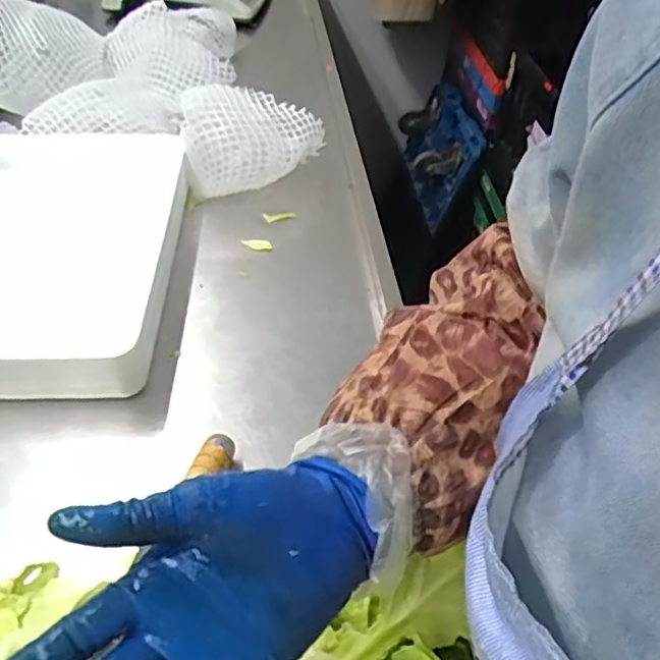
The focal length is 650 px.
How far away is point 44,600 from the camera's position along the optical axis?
0.410 meters

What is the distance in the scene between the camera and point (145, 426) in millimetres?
541

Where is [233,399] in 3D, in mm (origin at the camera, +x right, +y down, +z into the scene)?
(-84, 61, 561)

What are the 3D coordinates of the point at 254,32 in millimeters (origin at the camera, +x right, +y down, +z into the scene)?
(-137, -540, 1171)

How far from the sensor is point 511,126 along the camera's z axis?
1.395 metres

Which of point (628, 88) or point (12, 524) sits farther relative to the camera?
point (12, 524)

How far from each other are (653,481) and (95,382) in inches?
17.44

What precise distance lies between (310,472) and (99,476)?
0.933 feet

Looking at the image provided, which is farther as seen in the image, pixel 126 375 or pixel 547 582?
pixel 126 375

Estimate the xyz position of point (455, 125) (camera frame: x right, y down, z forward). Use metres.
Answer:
(0.310, -0.503, 1.593)

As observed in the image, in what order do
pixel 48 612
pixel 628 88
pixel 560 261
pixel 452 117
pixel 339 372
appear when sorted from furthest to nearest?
1. pixel 452 117
2. pixel 339 372
3. pixel 48 612
4. pixel 560 261
5. pixel 628 88

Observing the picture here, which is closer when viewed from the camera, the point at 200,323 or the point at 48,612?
the point at 48,612

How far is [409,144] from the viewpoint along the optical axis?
1.755 m

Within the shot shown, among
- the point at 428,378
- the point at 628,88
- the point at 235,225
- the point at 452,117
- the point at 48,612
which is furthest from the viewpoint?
the point at 452,117

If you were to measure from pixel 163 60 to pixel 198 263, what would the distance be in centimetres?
38.1

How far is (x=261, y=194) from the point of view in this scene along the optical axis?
30.57 inches

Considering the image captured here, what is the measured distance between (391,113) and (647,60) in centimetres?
152.2

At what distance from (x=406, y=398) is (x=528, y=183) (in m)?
0.136

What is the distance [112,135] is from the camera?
768mm

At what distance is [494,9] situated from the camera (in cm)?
132.7

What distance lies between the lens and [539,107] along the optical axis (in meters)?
1.264

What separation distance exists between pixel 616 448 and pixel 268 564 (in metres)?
0.138

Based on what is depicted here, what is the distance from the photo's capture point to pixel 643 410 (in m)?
0.210
